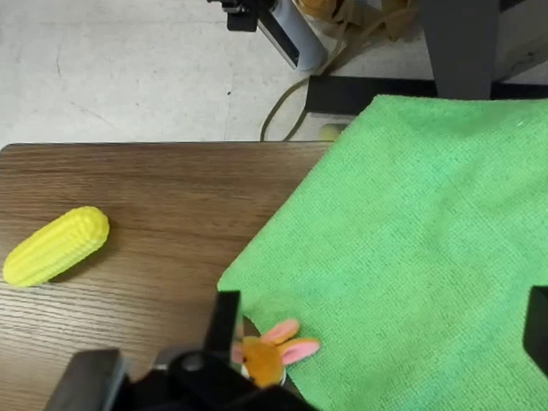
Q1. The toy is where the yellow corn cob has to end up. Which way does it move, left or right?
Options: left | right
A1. right

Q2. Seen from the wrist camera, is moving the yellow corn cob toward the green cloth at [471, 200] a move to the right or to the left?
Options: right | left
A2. right

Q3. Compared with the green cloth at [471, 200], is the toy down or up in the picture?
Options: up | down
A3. down

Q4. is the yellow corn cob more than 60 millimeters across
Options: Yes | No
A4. No

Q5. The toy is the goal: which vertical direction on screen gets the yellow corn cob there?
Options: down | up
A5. down

